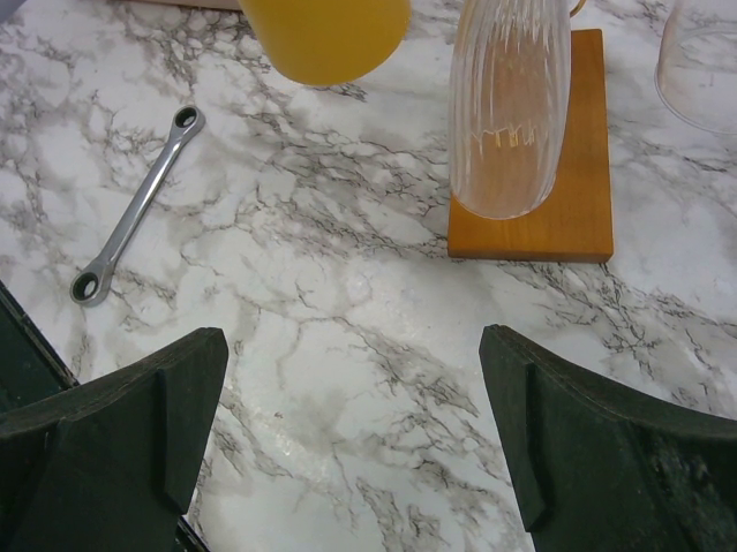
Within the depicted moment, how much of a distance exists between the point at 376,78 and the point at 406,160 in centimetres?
10.3

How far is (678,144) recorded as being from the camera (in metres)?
0.361

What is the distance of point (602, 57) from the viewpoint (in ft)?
1.244

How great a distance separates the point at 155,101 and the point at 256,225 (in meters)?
0.220

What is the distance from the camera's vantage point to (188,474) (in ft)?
0.390

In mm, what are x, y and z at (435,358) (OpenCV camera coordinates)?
(51, 64, 348)

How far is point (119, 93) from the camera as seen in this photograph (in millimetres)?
529

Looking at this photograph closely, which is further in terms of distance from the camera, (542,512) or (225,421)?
(225,421)

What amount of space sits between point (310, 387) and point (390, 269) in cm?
11.6

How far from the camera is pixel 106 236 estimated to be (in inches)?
18.13

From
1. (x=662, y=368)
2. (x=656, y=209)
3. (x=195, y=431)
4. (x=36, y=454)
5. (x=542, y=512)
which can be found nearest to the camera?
(x=36, y=454)

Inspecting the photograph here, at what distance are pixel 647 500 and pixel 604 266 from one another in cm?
31.6

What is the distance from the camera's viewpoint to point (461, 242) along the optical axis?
0.352m

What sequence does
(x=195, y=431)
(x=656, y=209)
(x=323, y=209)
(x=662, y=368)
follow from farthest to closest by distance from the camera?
(x=323, y=209) > (x=656, y=209) > (x=662, y=368) > (x=195, y=431)

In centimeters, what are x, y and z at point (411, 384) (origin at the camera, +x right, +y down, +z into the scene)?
(3.3, 8.3, 34.5)

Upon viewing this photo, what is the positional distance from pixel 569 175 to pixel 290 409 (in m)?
0.286

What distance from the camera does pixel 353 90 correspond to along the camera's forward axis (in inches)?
17.80

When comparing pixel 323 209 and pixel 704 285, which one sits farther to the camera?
pixel 323 209

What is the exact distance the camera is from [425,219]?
1.273 feet

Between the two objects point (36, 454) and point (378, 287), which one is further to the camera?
point (378, 287)

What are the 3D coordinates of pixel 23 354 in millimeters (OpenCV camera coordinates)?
(-335, 76, 436)

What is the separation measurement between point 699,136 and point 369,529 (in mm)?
397

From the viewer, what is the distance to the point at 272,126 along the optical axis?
0.460m
